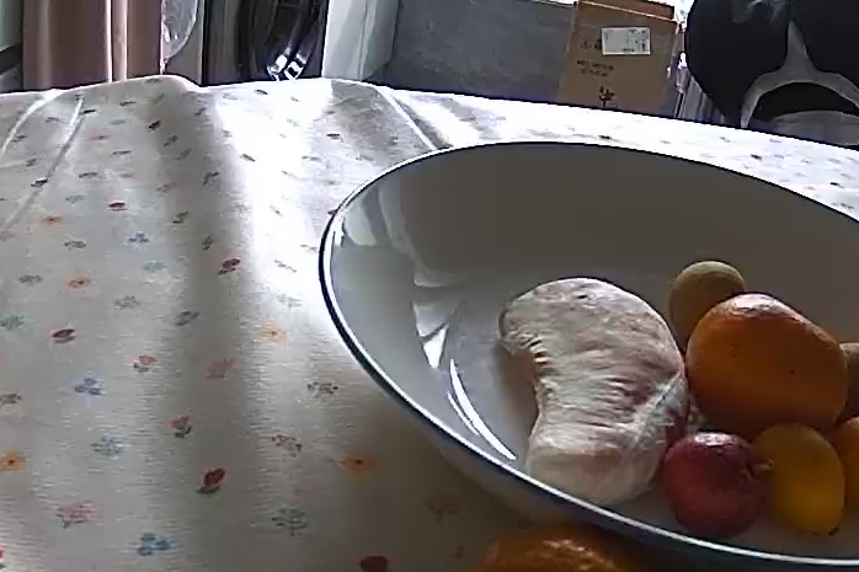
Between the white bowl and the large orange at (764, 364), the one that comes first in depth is the large orange.
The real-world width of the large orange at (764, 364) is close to 4.3 centimetres.
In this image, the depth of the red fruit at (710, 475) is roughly 20.4 centimetres.
